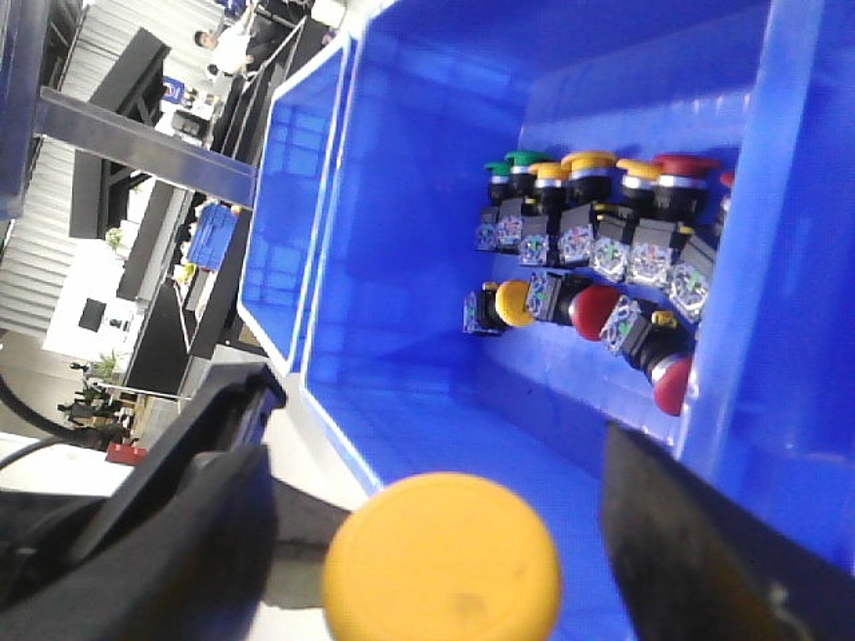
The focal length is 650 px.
Measured along the approach axis, the fingertips are short of the red-capped button at column 687, row 166 by 0.27 metres.
The camera is separated from the yellow button at column 446, row 557 by 0.10 metres.
To center on the red-capped button at column 687, row 166, the arm must translate right.
